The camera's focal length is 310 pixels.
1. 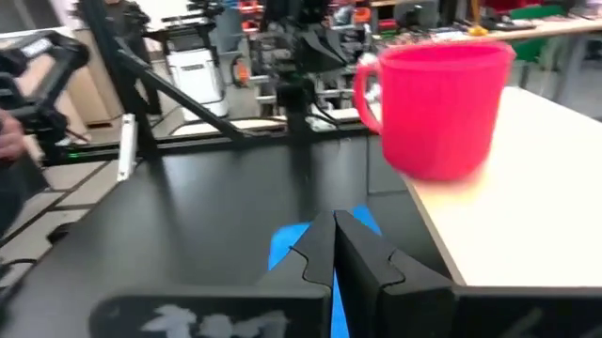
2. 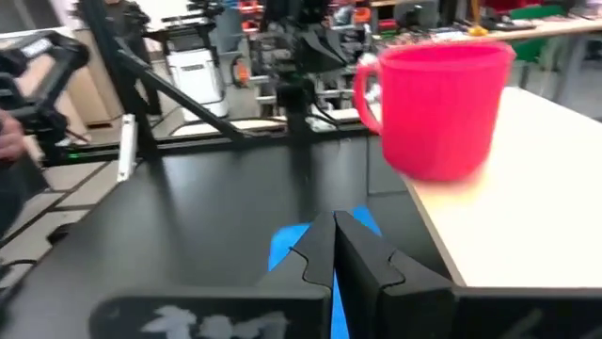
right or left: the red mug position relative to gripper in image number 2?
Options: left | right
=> right
